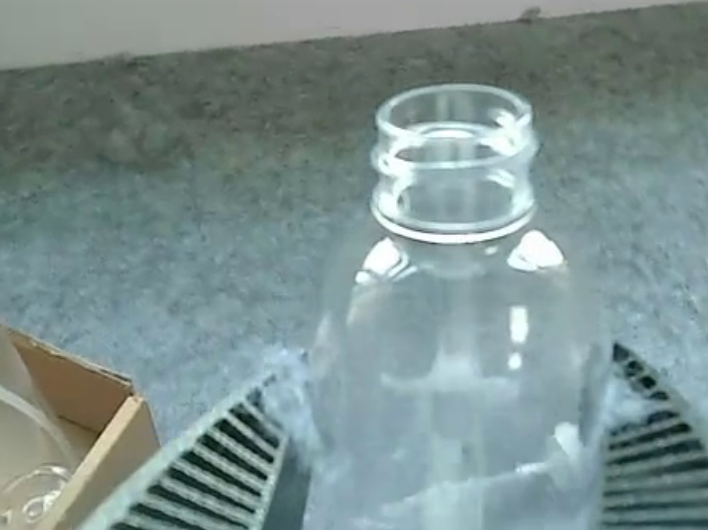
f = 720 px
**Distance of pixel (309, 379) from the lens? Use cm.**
Looks like 12.0 centimetres.

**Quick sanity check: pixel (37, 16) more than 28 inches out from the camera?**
No.

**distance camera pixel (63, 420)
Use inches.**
I'd estimate 10.5 inches.

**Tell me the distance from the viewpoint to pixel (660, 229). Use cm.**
Depth: 34.5 centimetres.

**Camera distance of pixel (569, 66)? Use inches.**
Pixel (569, 66) sits about 17.2 inches away.

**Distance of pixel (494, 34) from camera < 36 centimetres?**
No.

